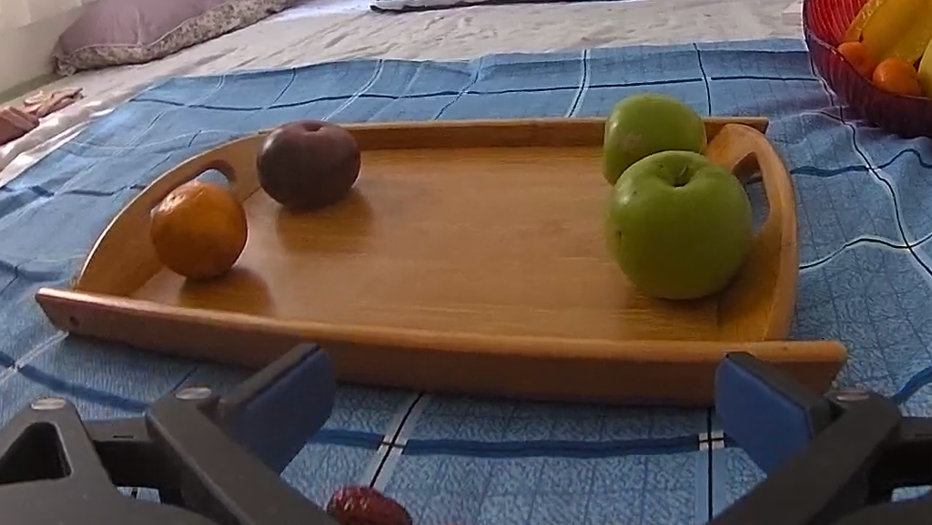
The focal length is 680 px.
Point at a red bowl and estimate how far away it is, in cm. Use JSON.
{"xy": [830, 5], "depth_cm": 54.0}
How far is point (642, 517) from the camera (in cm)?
18.8
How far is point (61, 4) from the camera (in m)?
1.248
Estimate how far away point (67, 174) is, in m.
0.539
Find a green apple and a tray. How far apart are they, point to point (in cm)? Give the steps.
Green apple: at (678, 215), depth ~ 25.9 cm
Tray: at (466, 272), depth ~ 32.5 cm
Gap across the image ~ 9.3 cm
Depth gap = 32.5 - 25.9 = 6.6 cm
Distance = sqrt(gap across the image**2 + depth gap**2) = sqrt(9.3**2 + 6.6**2) = 11.4 cm
